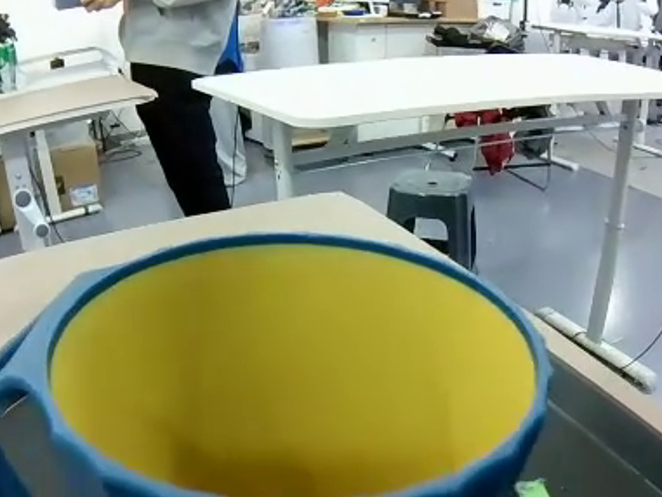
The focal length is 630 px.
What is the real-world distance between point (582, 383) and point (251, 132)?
3607mm

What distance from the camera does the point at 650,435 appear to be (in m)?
0.22

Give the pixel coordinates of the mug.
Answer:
[278,464]

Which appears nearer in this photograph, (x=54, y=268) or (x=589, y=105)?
(x=54, y=268)

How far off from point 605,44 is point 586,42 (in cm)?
21.1

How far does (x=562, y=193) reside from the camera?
3.16 metres

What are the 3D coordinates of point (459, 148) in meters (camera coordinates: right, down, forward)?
(0.703, -0.559, 3.387)

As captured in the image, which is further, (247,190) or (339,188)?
(247,190)

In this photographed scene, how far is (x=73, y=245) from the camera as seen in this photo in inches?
17.96

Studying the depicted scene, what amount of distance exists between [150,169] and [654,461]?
3.80 m

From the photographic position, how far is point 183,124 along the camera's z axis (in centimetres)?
156.0

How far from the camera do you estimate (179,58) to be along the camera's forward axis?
1508 mm

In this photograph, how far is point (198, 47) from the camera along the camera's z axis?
1.52m

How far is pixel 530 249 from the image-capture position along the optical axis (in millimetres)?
2528

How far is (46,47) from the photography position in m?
3.29

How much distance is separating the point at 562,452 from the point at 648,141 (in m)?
4.51

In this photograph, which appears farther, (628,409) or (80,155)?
(80,155)

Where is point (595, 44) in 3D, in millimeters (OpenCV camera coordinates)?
(1726, -1392, 3771)
